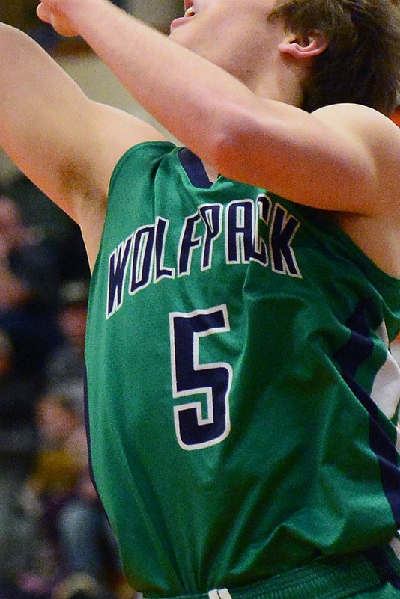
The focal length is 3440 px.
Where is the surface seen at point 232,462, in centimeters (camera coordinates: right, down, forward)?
(4, 21, 435)

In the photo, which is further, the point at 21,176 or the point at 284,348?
the point at 21,176

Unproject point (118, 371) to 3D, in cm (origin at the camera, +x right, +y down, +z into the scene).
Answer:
(-11, 10, 461)

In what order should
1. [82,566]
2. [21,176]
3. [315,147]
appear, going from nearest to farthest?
[315,147] → [82,566] → [21,176]

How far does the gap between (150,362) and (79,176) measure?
668 mm

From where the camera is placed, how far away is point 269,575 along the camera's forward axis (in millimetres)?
4355

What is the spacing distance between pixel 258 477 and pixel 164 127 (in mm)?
458

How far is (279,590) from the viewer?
4.35 m

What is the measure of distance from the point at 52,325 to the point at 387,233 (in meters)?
15.3

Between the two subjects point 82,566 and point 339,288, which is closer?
point 339,288

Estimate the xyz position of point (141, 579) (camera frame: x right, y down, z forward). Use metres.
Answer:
(-0.08, 0.37, 4.55)

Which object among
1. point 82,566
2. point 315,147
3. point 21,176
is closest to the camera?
point 315,147

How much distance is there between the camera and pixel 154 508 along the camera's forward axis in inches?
177

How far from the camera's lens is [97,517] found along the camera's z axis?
16632mm

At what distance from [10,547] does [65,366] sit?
77.8 inches

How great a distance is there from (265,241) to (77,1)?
0.40 meters

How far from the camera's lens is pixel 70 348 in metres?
19.5

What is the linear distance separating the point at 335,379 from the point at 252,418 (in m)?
0.13

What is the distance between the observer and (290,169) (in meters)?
4.30

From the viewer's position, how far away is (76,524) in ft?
54.9

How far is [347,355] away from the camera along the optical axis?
14.8 feet

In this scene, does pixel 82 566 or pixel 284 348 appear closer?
pixel 284 348

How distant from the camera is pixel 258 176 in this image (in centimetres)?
431
